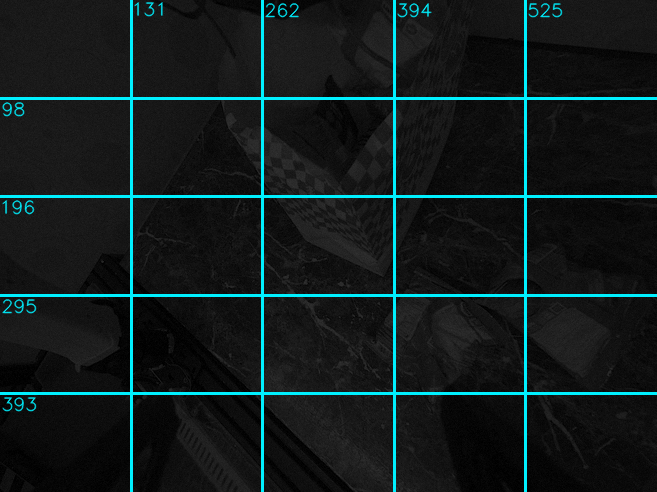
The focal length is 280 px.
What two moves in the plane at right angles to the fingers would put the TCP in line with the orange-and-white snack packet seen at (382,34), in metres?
Right by 0.067 m and up by 0.138 m
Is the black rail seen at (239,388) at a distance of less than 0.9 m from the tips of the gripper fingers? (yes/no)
Yes
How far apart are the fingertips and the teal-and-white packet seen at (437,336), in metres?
Approx. 0.316 m
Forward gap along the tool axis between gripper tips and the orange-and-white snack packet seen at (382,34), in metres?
Approx. 0.258 m
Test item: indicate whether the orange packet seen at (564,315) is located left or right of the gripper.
Right
